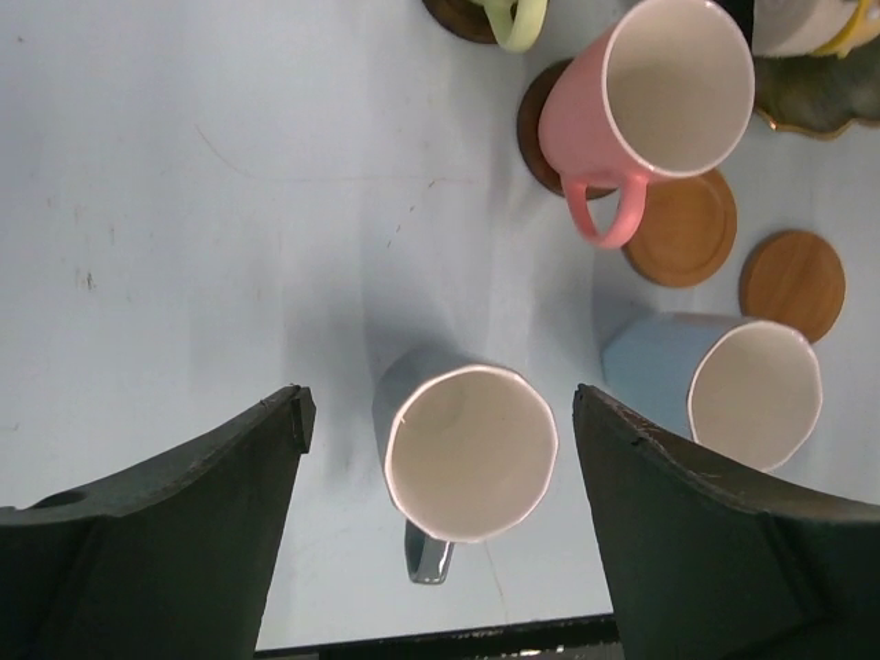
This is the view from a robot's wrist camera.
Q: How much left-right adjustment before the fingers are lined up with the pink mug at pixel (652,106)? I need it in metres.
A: Maybe 0.125 metres right.
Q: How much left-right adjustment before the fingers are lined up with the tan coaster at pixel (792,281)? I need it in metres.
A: Maybe 0.266 metres right.
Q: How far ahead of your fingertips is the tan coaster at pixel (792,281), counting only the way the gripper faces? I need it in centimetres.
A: I'd say 20.5 centimetres.
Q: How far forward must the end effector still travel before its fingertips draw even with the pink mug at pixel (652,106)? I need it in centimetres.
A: Something like 22.0 centimetres.
